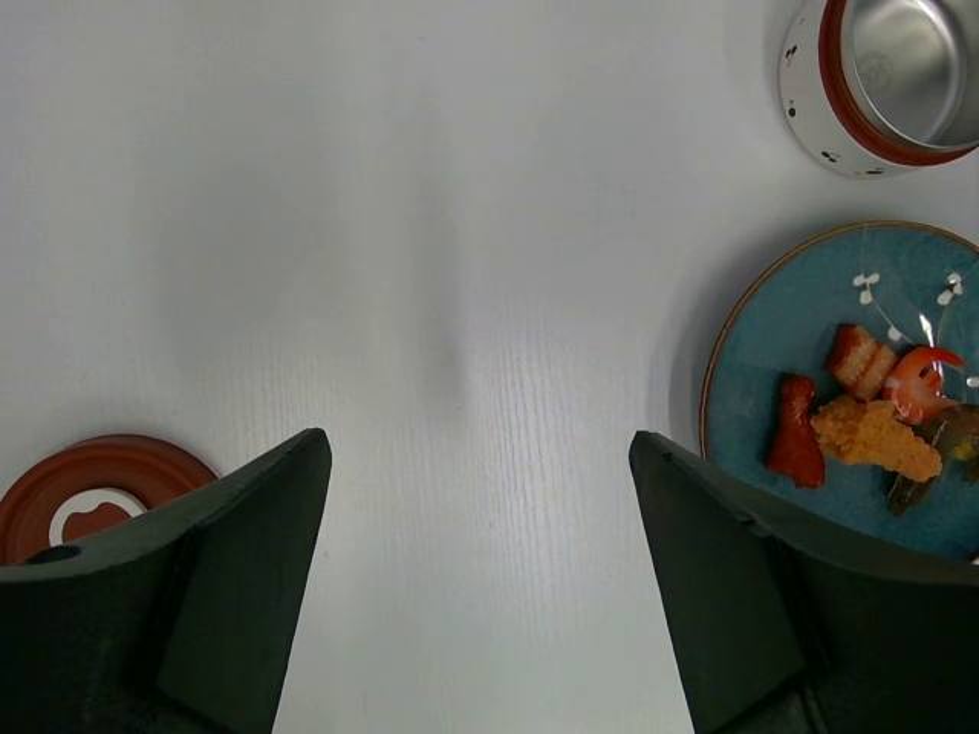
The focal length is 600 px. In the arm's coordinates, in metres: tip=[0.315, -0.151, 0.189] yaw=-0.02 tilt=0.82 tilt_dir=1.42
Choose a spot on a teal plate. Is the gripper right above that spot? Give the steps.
Teal plate: pixel (898, 279)
Spot straight below the gripper: (444, 391)
Offset right in the picture ≈ 0.256 m
Offset up in the picture ≈ 0.065 m
Picture right, in the arm's axes = (cos(yaw), sin(yaw)) = (cos(-0.02), sin(-0.02)) = (1.000, -0.020)
Picture up, in the arm's axes = (-sin(yaw), cos(yaw)) = (0.020, 1.000)
Move = offset right × picture right + offset up × picture up = 0.256 × (1.000, -0.020) + 0.065 × (0.020, 1.000) = (0.257, 0.060) m
New position = tip + move = (0.315, -0.151) + (0.257, 0.060) = (0.572, -0.091) m
Distance to move = √(0.257² + 0.060²) = 0.264 m
Lined up (within 0.02 m)? 0.264 ≥ 0.02, so no
